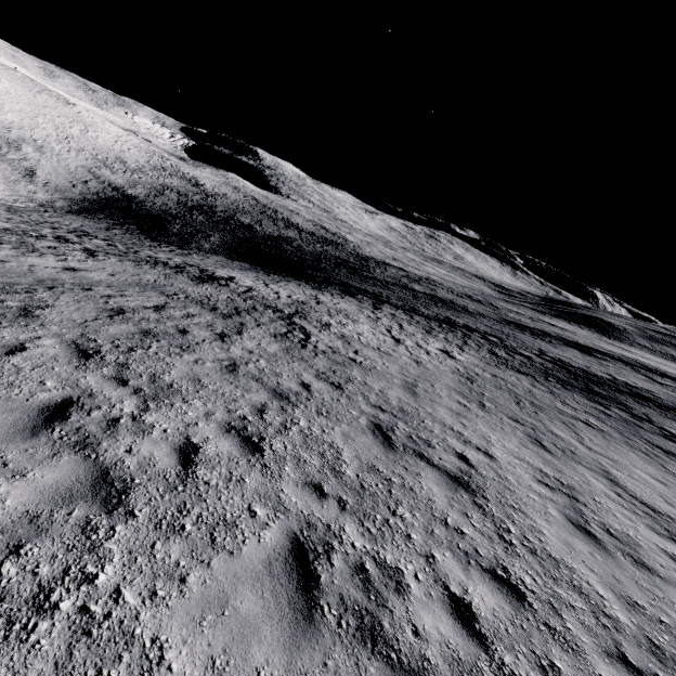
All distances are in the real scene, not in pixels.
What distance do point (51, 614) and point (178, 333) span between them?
7.92 m

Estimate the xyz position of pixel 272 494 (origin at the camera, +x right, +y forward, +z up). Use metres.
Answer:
(-0.91, 4.84, -2.18)

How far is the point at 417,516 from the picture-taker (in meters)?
5.39

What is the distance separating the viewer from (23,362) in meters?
6.03

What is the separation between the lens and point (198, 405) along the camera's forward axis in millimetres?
6482

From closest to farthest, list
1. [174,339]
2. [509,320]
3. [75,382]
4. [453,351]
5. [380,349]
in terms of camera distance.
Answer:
[75,382]
[174,339]
[380,349]
[453,351]
[509,320]

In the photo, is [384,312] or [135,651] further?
[384,312]

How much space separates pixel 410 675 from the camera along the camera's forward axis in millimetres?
3183

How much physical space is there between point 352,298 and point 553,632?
2972 cm

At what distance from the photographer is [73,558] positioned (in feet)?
10.6

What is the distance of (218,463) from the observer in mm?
5115

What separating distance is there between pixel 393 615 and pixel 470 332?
95.3ft

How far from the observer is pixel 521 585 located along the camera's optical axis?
4.70 metres

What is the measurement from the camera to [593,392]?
19824 mm

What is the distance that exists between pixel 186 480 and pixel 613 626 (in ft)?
19.3

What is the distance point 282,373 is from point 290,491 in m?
4.64

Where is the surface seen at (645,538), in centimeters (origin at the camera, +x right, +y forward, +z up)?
(623, 702, -408)

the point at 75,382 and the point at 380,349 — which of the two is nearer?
the point at 75,382

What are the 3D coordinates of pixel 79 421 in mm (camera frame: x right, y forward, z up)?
(-3730, 5028, -1216)

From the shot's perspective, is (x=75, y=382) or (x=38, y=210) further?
(x=38, y=210)

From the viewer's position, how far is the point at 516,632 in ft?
13.1

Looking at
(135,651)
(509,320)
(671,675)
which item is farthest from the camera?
(509,320)

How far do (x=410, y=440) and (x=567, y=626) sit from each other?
3958 millimetres
